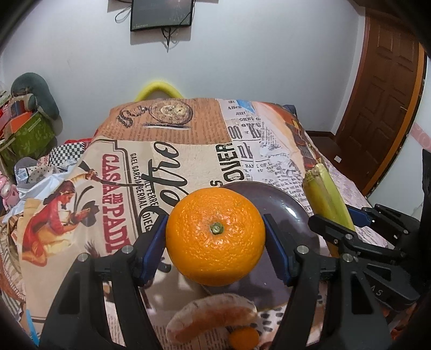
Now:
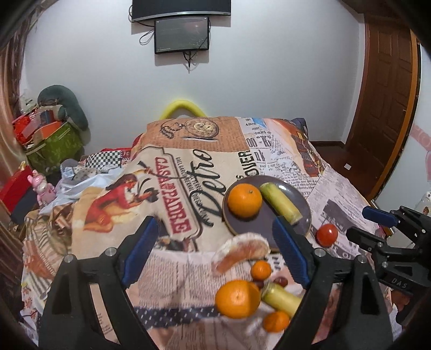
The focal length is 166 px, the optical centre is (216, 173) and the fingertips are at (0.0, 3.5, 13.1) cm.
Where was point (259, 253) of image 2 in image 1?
[242, 321]
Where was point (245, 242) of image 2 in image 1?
[218, 310]
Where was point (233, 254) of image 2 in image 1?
[200, 324]
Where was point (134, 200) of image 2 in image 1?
[69, 221]
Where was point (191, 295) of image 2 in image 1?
out of view
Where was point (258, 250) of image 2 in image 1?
[240, 318]
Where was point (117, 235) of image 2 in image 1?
[53, 270]
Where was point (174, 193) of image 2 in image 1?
[119, 211]
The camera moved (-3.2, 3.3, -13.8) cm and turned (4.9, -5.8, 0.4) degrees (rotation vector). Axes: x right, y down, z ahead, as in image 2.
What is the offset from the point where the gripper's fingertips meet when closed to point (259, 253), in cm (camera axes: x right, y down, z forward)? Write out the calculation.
Match in image 1: (242, 321)
Lens distortion: too large to triangulate
Depth ≈ 24.0 cm
Right of the camera ≈ 7.0 cm
Down from the camera ≈ 13.0 cm
Offset = (right, down, depth) − fingertips = (7.0, 13.0, 24.0) − (0.0, 3.5, 13.1) = (7.0, 9.5, 10.9) cm
Would closing now pinch that exact spot? no
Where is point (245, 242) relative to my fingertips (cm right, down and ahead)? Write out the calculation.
Match in image 1: (218, 310)
Lens distortion: too large to triangulate
Depth ≈ 24.5 cm
Right of the camera ≈ 4.6 cm
Down from the camera ≈ 11.0 cm
Offset = (right, down, depth) − fingertips = (4.6, 11.0, 24.5) − (0.0, 3.5, 13.1) = (4.6, 7.5, 11.4) cm
Would closing now pinch that exact spot? no
